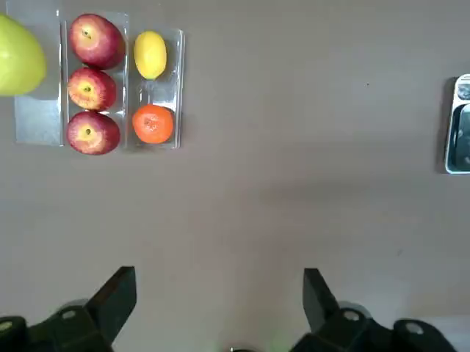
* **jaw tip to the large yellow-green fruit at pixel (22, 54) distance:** 431 mm
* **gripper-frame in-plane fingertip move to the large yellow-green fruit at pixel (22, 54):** 290 mm to the left, 192 mm up
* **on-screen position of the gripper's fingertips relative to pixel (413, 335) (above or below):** above
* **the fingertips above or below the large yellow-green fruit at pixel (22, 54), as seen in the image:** below
